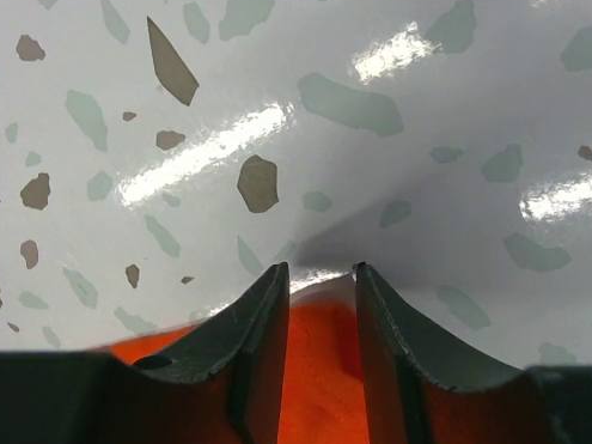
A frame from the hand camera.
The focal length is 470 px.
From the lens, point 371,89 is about 129 mm away.
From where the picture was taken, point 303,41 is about 131 mm away.
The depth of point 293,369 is 170 mm.
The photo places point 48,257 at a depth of 194 mm.
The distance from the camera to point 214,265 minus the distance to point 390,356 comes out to 92 mm.
